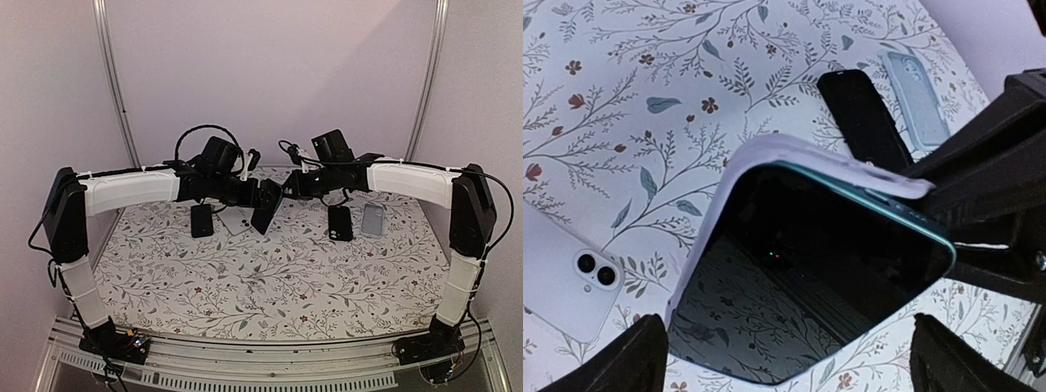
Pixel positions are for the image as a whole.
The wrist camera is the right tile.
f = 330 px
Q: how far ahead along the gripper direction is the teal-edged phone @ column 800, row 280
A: Approximately 1.0 centimetres.
